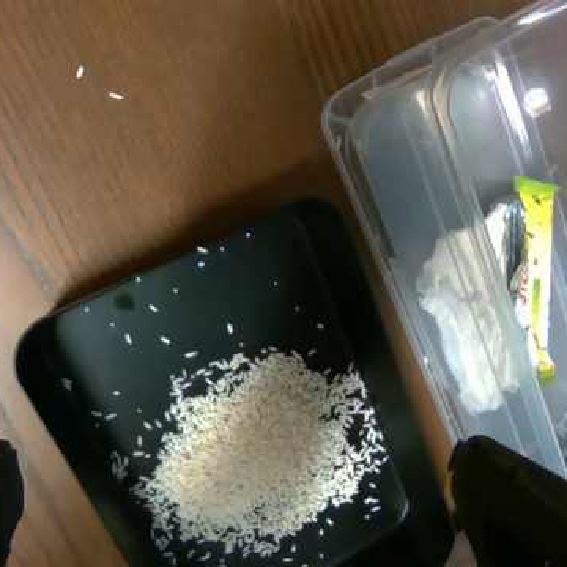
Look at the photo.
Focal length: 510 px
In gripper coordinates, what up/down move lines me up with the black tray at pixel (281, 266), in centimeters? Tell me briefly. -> Move the gripper 5.8 centimeters down.
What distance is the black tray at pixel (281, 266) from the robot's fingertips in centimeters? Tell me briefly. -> Approximately 22.9 centimeters.
